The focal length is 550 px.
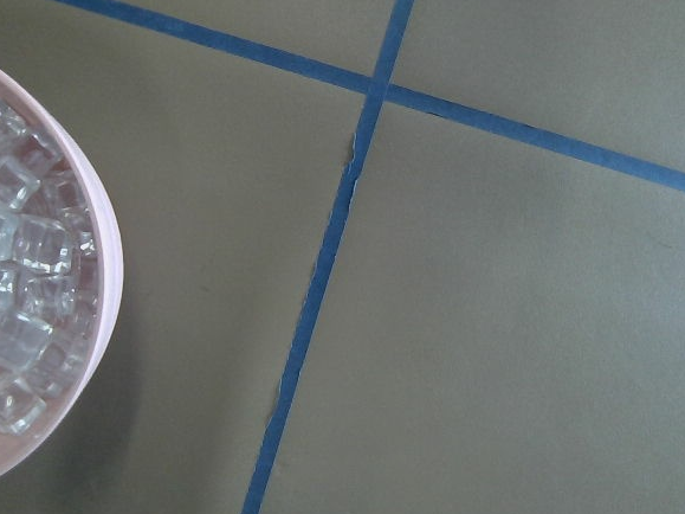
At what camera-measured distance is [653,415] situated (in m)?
0.33

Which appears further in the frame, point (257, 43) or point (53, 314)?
point (257, 43)

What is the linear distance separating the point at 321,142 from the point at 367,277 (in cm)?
8.2

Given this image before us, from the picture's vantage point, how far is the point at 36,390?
0.26 metres

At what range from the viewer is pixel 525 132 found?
31.7 cm

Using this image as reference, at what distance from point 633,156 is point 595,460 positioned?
17.9 centimetres

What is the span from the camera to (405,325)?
0.32 metres

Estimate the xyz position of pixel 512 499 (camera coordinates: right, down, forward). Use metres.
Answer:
(0.102, 0.144, 0.327)

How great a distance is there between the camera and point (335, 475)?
323 mm

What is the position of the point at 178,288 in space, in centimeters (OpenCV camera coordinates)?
(-9.5, 1.8, 31.5)

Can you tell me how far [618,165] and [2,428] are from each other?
35.4 centimetres

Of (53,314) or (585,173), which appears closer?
(53,314)

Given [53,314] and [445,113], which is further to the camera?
[445,113]

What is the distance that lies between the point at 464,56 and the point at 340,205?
110mm

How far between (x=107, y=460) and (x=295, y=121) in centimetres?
22.7

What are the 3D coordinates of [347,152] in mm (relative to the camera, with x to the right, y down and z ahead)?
(3, -60, 315)

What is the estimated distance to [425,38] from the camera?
1.028 ft

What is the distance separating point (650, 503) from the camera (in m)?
0.33

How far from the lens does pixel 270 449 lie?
1.054 feet

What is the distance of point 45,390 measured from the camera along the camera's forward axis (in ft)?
0.85

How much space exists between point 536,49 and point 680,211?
126 mm
